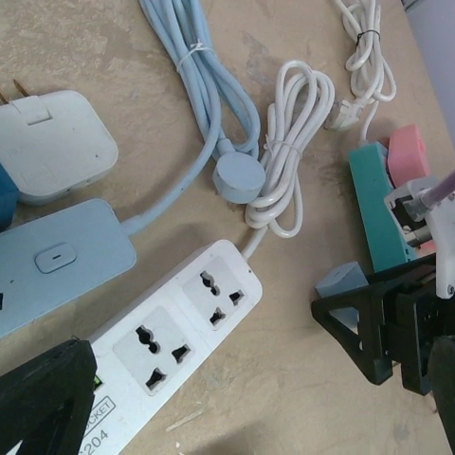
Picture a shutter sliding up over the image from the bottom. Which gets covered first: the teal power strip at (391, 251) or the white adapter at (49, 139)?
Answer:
The teal power strip.
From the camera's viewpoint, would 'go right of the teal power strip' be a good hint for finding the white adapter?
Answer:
No.
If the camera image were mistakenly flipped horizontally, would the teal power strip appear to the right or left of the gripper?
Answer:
Left.
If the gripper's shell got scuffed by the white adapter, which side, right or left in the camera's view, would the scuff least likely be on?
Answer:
Right.
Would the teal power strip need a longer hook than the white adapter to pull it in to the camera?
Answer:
Yes.
